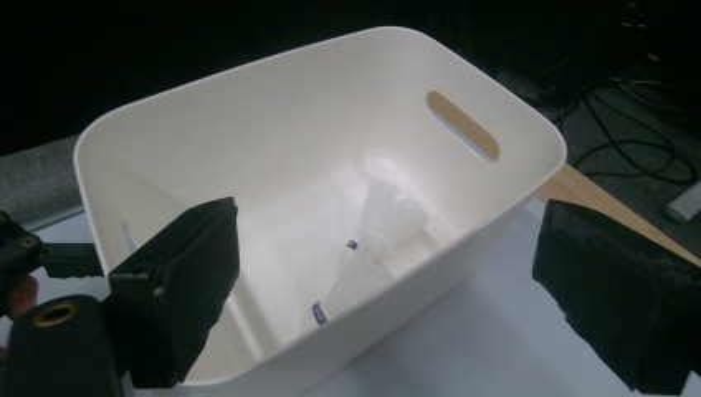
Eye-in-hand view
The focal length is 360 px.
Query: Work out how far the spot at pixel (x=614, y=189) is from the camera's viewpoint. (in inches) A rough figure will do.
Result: 48 inches
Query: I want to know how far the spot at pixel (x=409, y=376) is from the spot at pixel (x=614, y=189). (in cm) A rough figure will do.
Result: 130 centimeters
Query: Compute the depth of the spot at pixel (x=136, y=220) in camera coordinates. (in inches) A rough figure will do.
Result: 9 inches
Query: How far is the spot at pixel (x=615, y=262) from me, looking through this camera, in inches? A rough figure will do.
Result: 3 inches
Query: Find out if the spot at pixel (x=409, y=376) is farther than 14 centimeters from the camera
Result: yes
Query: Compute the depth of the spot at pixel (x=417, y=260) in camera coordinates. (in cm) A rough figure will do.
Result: 32 centimeters
